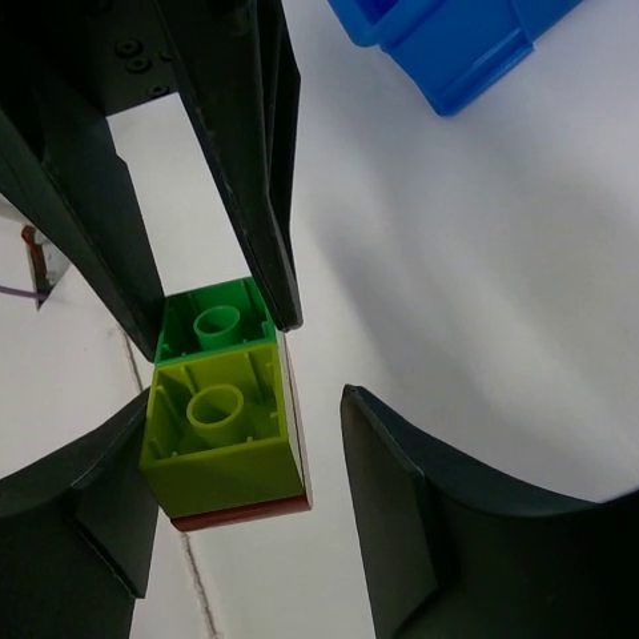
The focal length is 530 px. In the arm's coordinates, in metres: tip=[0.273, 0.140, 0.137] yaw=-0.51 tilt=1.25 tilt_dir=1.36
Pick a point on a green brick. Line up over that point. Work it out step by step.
Green brick: pixel (217, 451)
Spot straight below the gripper: (254, 402)
Error right in the image ≈ 0.019 m, ignoring height (the point only appears left of the landing spot because of the viewpoint)
Error up in the image ≈ -0.016 m
Image right, in the arm's axes = (cos(yaw), sin(yaw)) = (cos(-0.51), sin(-0.51)) = (0.873, -0.488)
Image up, in the arm's axes = (-sin(yaw), cos(yaw)) = (0.488, 0.873)
Move = error right * image right + error up * image up = 0.019 * (0.873, -0.488) + (-0.016) * (0.488, 0.873) = (0.009, -0.023) m
Goal = tip + move = (0.273, 0.140) + (0.009, -0.023) = (0.282, 0.117) m
Distance to move = sqrt(0.009^2 + (-0.023)^2) = 0.025 m
Already lined up (within 0.02 m)? 0.025 >= 0.02, so no
